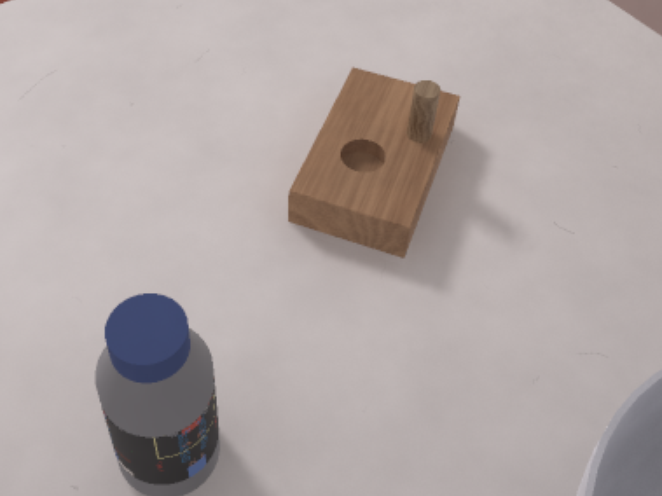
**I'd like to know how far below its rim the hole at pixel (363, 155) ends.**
10 mm

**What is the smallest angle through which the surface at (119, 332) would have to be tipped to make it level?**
0 deg

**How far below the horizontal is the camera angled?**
53 deg

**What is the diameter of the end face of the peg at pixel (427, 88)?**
14 mm

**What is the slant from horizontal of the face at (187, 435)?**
90 deg

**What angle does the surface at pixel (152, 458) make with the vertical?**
0 deg

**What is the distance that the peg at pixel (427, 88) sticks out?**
34 mm

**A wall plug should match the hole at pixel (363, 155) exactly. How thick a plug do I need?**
24 mm

